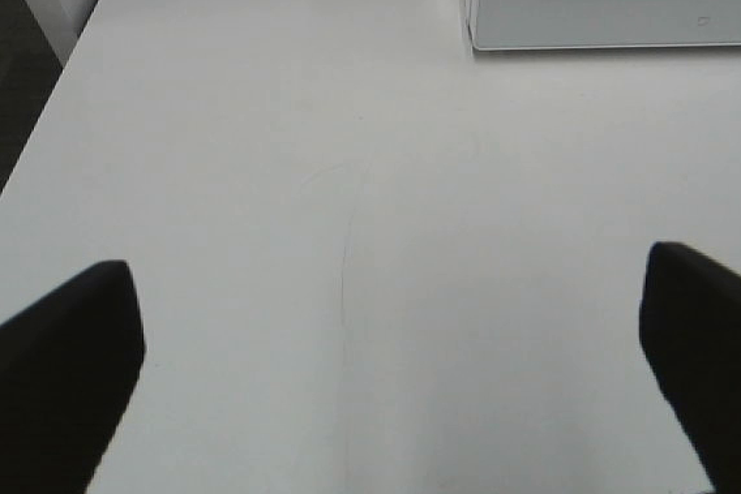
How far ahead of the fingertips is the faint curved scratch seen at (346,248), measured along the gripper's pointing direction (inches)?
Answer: 10.9
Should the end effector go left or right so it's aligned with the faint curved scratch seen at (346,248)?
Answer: left
